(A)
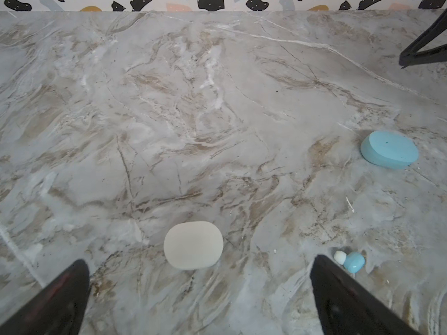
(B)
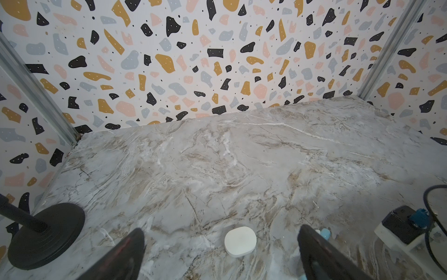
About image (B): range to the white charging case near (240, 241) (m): 0.280
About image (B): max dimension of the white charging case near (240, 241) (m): 0.059
